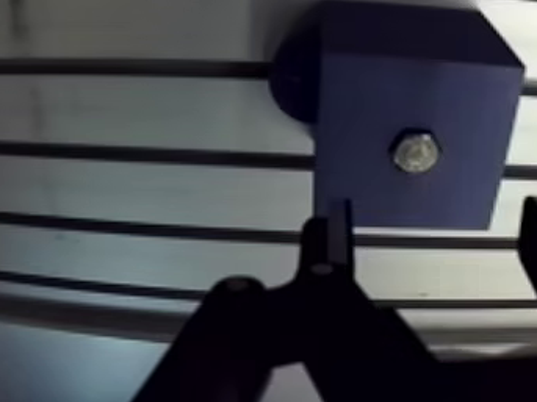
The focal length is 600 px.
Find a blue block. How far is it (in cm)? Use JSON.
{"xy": [362, 94], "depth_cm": 21.5}
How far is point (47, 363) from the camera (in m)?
0.378
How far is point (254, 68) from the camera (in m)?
0.290
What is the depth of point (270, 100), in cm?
29.2
